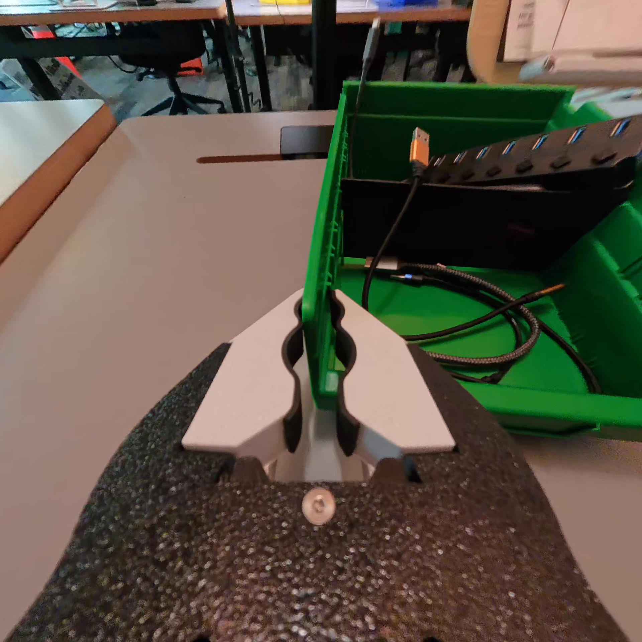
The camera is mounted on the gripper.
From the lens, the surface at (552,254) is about 22.8 cm away.
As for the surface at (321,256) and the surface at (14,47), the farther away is the surface at (14,47).
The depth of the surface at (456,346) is 21.0 cm.
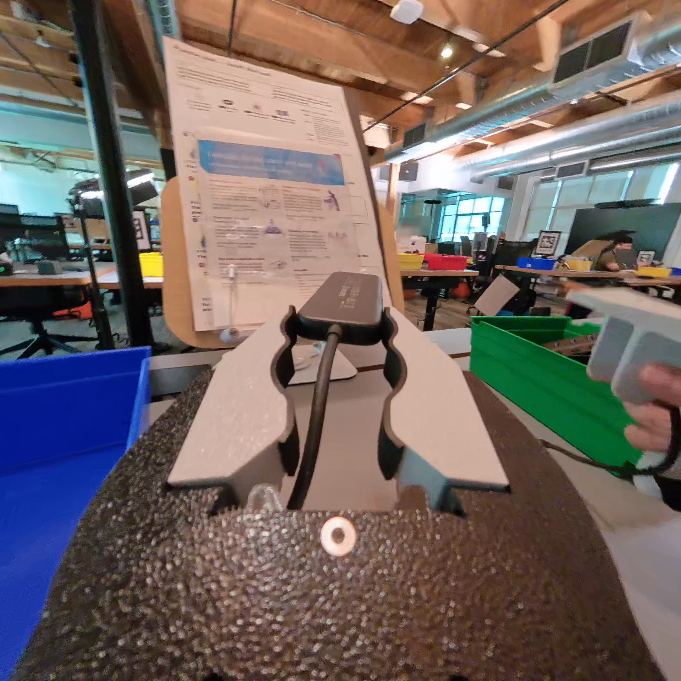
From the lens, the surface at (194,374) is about 47.2 cm away.
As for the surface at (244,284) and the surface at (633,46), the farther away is the surface at (633,46).
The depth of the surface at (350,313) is 13.2 cm.
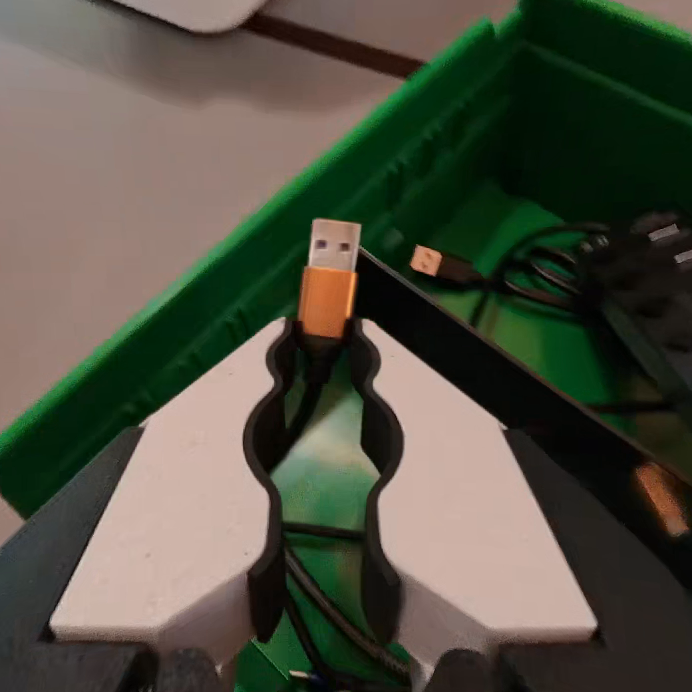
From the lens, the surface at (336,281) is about 13.7 cm away.
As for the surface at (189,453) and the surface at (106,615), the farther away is the surface at (189,453).
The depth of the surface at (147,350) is 17.2 cm.
